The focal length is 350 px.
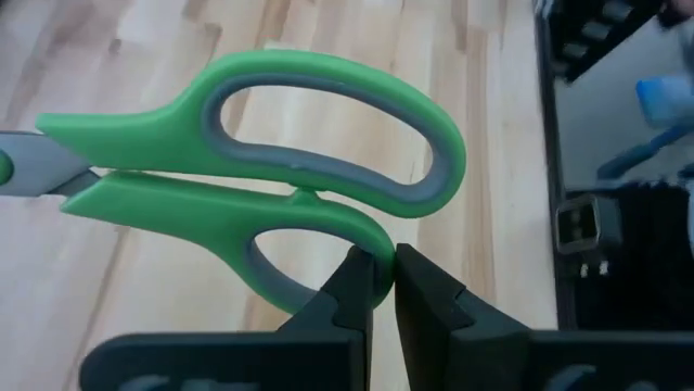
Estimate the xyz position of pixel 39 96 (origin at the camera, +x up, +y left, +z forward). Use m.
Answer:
(0.084, 0.254, 0.284)

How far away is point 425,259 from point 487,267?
255 mm

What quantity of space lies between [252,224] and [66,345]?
232mm

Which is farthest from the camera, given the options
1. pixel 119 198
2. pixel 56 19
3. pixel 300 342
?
pixel 56 19

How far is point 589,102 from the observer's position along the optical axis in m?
0.419

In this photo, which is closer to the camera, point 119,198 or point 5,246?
point 119,198

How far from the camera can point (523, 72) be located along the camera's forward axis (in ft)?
1.373

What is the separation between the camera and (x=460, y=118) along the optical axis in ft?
1.222

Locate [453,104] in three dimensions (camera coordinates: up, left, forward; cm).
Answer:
(10.1, -11.1, 37.7)

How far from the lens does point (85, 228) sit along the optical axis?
25.8cm

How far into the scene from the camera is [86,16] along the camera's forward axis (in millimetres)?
318

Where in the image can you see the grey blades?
(27, 174)

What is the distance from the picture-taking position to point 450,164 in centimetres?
9.0

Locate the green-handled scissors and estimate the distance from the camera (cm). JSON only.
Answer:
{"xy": [304, 163], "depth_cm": 9.0}

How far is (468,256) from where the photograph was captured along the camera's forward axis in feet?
1.048

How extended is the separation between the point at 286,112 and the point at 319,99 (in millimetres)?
36

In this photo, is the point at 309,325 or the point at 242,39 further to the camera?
the point at 242,39

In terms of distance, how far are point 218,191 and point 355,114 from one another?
0.883 ft

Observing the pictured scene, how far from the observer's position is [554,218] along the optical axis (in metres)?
0.347
